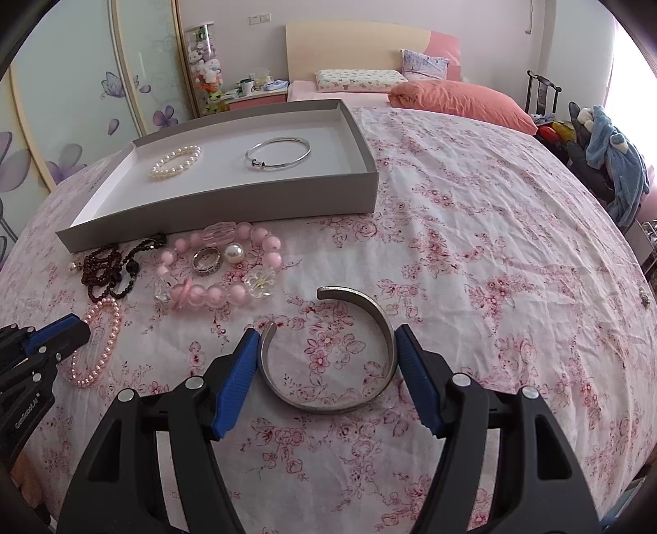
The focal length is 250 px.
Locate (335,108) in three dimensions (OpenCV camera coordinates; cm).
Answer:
(0.9, -20.7, 28.6)

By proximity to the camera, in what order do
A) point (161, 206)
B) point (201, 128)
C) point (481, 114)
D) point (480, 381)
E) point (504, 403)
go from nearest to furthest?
point (504, 403), point (480, 381), point (161, 206), point (201, 128), point (481, 114)

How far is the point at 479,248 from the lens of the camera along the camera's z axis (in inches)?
6.22

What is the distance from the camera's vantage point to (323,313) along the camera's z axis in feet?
0.436

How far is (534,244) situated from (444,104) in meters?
1.002

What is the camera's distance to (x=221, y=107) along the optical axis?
1.595 meters

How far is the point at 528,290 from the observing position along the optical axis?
0.134 m

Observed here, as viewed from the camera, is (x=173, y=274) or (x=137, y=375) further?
(x=173, y=274)

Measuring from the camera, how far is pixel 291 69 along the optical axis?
61.05 inches

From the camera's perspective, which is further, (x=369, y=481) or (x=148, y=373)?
(x=148, y=373)

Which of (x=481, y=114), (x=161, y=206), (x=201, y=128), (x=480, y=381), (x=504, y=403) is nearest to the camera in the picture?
(x=504, y=403)

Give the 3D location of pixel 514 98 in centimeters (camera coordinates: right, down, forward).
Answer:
(199.0, -180.4, 169.9)

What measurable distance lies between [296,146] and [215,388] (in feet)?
0.809

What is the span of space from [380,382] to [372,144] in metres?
0.239

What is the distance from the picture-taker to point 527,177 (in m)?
0.230

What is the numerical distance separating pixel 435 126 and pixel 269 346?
35.7cm

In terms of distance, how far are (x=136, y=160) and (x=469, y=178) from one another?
448 mm

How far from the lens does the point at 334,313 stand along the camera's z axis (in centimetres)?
13.2

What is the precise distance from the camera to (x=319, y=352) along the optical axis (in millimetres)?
119

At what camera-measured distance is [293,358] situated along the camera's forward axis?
0.117 m

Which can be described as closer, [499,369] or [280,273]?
[499,369]

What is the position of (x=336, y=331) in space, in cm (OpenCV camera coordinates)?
(0.4, 3.3, 12.6)

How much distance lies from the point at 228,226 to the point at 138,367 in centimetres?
11.0
